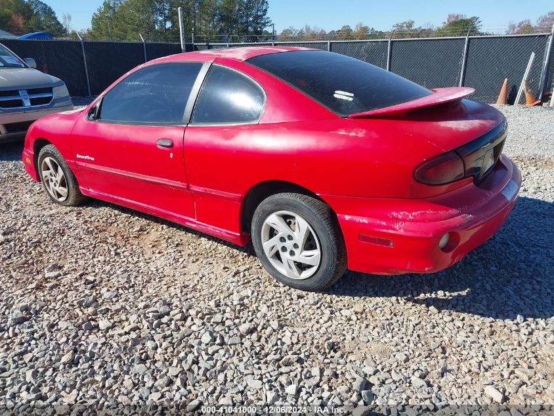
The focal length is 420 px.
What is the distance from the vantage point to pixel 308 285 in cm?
291

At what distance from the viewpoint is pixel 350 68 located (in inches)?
132

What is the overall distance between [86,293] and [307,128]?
1955 millimetres

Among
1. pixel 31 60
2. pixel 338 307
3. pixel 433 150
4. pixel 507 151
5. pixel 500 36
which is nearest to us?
pixel 433 150

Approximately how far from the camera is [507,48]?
12.8 metres

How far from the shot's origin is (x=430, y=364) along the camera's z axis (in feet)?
7.54

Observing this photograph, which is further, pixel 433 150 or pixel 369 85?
pixel 369 85

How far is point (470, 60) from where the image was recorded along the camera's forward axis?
1335 cm

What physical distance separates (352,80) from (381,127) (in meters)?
0.73

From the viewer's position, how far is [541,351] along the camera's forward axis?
2.35 m

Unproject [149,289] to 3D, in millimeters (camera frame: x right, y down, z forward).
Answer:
(-923, 591, 3079)

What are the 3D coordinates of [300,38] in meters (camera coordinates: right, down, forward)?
(1.50, -10.93, 27.36)

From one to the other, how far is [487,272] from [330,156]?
5.14ft

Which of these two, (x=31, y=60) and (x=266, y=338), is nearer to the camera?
(x=266, y=338)

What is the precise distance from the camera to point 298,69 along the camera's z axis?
310 cm

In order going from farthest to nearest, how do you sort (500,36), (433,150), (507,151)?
(500,36)
(507,151)
(433,150)

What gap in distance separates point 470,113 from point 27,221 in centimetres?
422

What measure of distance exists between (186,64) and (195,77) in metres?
0.23

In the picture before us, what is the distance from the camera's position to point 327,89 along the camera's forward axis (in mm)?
2895

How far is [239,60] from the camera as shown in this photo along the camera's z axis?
125 inches

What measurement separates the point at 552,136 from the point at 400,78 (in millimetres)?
5551

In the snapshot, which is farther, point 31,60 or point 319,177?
point 31,60

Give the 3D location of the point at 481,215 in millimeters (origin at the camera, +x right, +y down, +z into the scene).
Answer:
(1207, 46, 2505)
